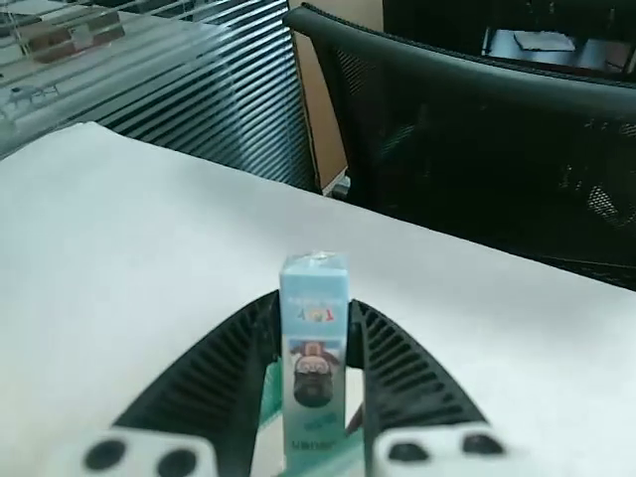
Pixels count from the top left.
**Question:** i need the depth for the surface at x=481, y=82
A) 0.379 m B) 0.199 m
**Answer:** A

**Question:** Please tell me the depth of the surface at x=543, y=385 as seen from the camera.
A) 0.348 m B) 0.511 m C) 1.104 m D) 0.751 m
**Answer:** A

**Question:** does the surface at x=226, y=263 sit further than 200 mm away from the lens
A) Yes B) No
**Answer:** A

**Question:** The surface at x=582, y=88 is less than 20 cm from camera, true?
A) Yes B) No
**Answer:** B

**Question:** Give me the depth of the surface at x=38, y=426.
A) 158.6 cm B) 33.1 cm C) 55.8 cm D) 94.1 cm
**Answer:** B

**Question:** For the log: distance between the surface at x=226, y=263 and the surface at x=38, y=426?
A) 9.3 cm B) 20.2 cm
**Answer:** B

